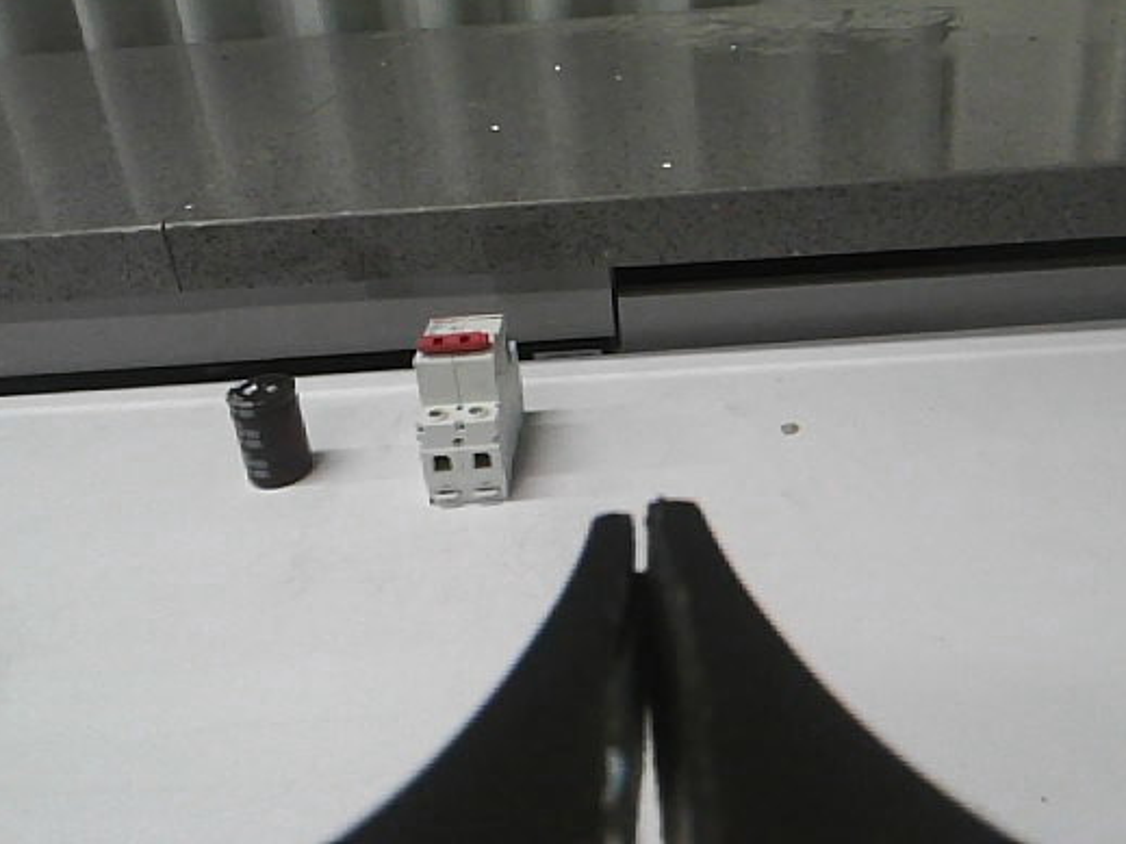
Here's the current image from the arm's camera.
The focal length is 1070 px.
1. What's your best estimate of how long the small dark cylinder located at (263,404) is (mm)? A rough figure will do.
50 mm
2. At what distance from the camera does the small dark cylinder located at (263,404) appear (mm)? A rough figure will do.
481 mm
